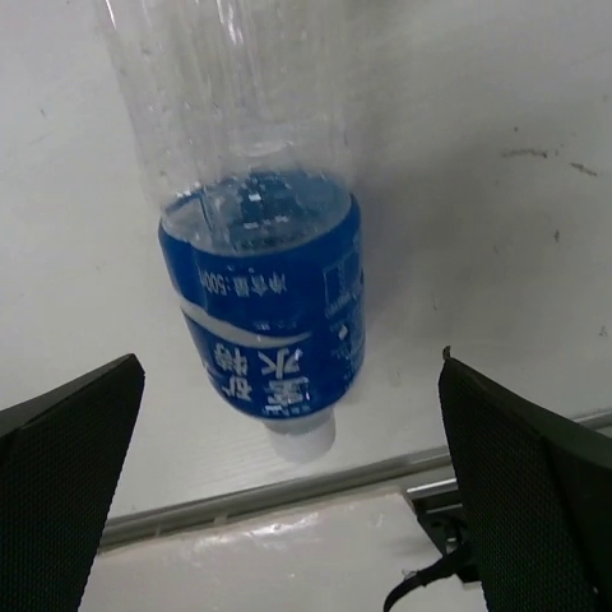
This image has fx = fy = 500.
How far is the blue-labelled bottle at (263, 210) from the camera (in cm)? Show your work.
True span: about 6.2 cm
Edges: (161, 219), (357, 203)
Apparent span = sqrt((357 - 161)^2 + (219 - 203)^2) = 197 px
Distance from the camera = focal length * true span / apparent span = 500 * 6.2 / 197 = 15.7 cm
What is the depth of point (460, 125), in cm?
16.8
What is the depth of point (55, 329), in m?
0.238
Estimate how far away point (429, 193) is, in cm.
18.4
